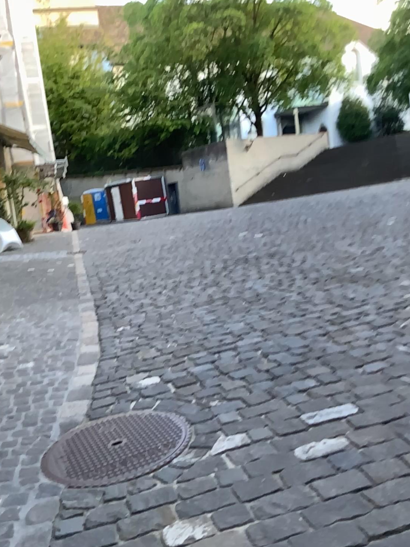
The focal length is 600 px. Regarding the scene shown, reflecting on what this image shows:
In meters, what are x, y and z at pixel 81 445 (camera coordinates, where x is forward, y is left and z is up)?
(2.85, 0.59, -0.82)

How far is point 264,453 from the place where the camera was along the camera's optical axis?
2.50m

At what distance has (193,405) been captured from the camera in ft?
10.2

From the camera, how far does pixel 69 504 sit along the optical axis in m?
2.36

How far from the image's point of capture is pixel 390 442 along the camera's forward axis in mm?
2431

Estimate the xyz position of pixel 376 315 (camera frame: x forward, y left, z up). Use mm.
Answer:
(4056, -1158, -286)

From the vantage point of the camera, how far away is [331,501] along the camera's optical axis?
6.91 feet

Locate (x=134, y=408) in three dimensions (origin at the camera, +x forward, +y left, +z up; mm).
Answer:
(3205, 378, -727)

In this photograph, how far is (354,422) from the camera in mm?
2634

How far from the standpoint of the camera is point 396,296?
174 inches

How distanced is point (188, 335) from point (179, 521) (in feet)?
7.25

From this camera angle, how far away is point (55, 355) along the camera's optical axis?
4.30 meters

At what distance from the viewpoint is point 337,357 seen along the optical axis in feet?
11.2
